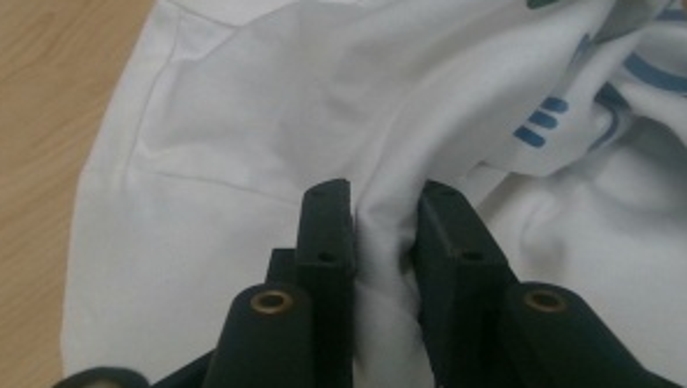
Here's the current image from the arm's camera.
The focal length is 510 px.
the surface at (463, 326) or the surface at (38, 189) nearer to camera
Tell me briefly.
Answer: the surface at (463, 326)
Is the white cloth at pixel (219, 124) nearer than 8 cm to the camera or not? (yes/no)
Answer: No.
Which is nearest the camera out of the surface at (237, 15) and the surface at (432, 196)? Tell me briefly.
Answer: The surface at (432, 196), by the look of it.
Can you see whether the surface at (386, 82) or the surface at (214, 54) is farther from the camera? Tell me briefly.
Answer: Probably the surface at (214, 54).
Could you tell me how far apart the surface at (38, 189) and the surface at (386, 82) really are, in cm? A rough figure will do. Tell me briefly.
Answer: It comes to 11 cm.
